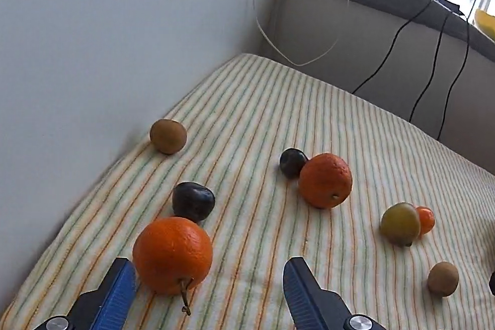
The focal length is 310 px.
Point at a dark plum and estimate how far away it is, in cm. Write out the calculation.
Pixel: (193, 200)
Edge pixels: (172, 194), (213, 208)
Apparent size = sqrt((213 - 172)^2 + (208 - 194)^2) = 43 px
Actual size: about 2.5 cm
Depth = focal length * actual size / apparent size = 310 * 2.5 / 43 = 18.0 cm
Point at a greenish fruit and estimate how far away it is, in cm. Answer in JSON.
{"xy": [399, 223], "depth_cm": 19.5}
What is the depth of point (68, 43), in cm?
11.7
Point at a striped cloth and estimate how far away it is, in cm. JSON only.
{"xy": [318, 131], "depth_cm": 29.4}
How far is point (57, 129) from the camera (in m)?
0.14
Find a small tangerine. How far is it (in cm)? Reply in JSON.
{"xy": [426, 220], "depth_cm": 21.0}
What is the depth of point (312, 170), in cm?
20.3
